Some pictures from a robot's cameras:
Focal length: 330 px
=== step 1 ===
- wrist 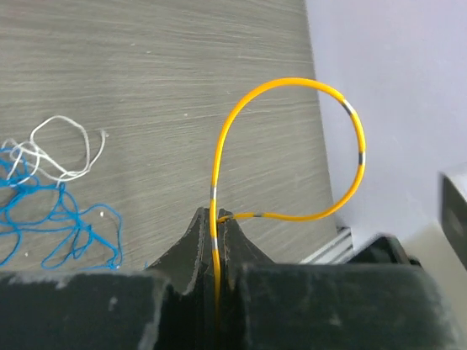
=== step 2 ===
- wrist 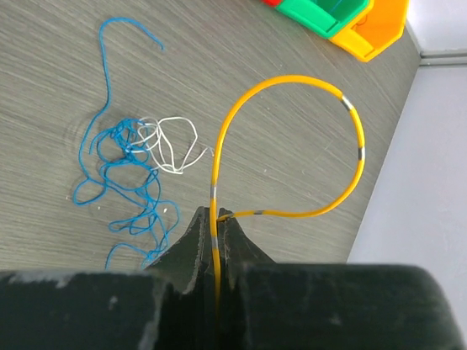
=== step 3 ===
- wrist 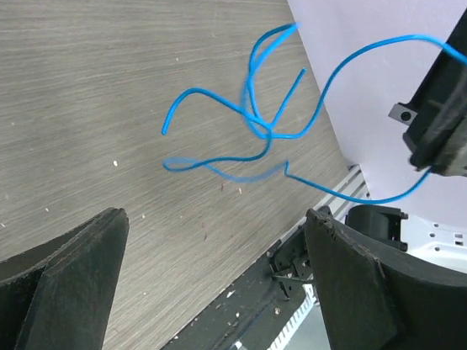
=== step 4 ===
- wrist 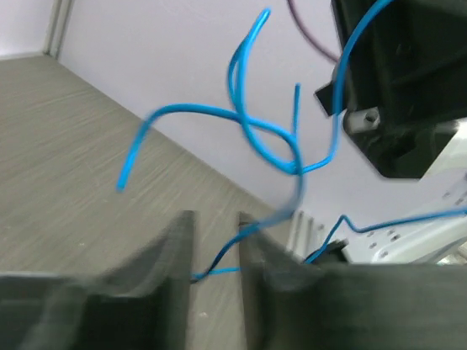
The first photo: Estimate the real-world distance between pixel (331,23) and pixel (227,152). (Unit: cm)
Around 41.5 centimetres
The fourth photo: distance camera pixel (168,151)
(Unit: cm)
Around 71.9 centimetres
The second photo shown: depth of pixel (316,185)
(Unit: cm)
Around 59.6 centimetres
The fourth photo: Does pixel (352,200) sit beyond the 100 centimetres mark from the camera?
No
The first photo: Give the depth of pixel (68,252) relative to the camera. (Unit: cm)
Around 32.4 centimetres
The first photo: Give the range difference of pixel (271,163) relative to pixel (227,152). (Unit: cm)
Around 7.8 centimetres
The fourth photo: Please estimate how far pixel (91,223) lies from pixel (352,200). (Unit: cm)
Around 56.6 centimetres
